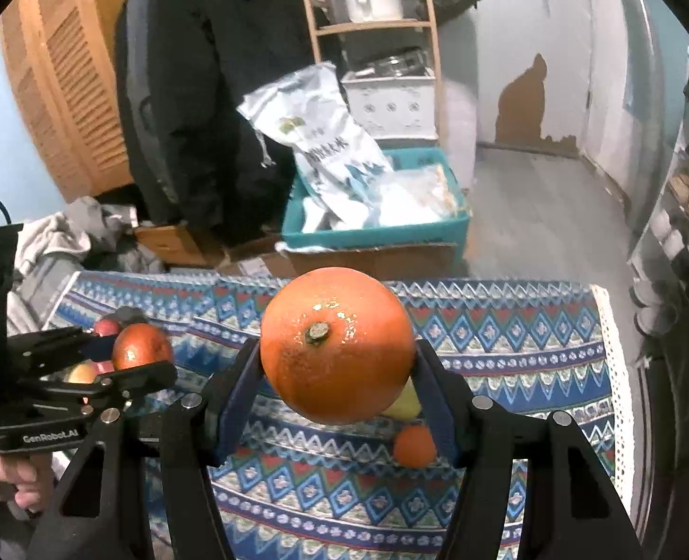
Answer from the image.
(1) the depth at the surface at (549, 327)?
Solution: ~30.2 centimeters
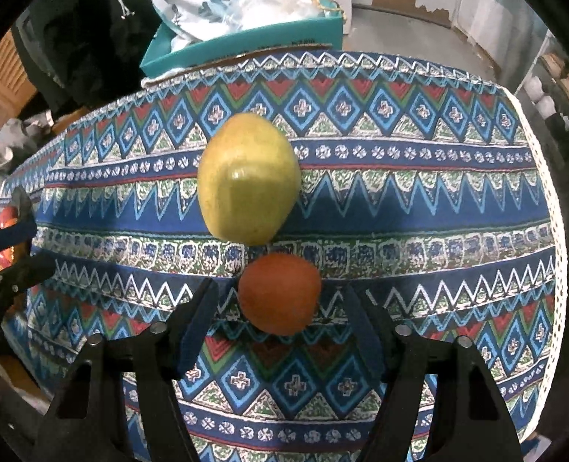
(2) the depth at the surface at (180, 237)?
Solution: ~16.3 centimeters
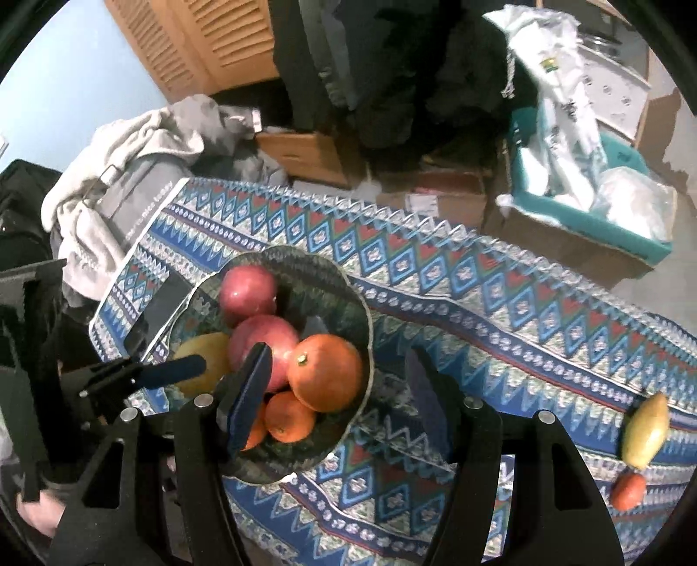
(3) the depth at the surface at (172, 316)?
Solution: ~34.2 centimeters
